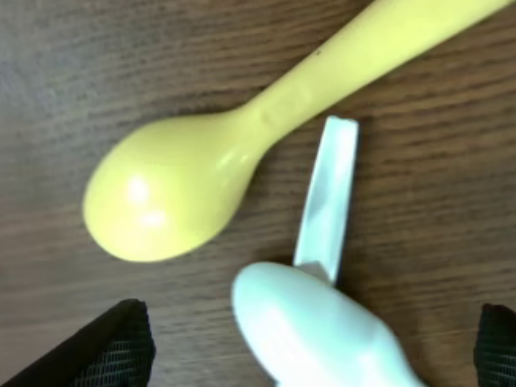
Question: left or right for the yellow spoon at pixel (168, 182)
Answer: Left.

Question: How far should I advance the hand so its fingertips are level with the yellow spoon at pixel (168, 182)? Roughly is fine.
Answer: 4 centimetres.

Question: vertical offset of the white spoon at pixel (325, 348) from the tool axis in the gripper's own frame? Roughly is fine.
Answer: Down: 3 centimetres.

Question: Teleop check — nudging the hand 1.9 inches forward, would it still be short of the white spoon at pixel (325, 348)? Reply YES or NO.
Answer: NO.

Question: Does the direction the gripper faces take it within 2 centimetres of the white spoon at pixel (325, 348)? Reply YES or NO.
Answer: NO.

